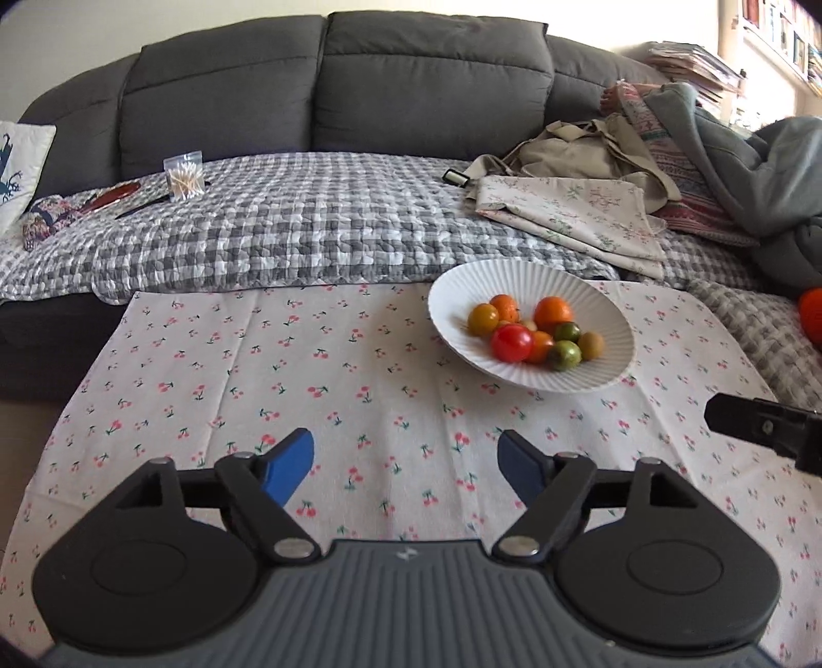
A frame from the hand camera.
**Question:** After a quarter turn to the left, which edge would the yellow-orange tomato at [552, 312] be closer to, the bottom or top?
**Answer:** top

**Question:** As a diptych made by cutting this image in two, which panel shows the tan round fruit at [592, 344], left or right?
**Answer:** right

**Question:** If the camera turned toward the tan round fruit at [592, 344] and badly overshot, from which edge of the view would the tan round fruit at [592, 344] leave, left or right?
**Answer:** left

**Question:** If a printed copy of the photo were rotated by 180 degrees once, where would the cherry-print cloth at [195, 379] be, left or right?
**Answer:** right

